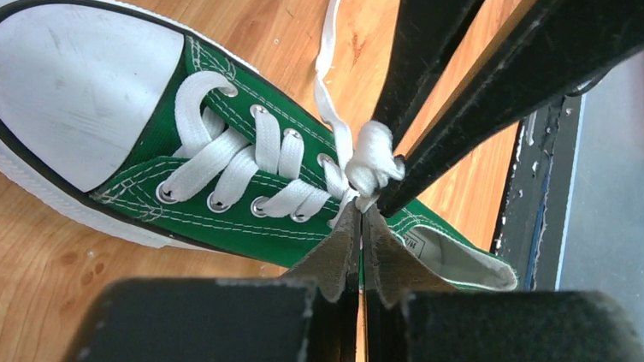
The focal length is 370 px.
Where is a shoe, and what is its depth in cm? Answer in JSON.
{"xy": [154, 139], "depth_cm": 13.2}
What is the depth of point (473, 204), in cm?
32.6
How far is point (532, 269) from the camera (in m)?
0.38
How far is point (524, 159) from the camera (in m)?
0.39
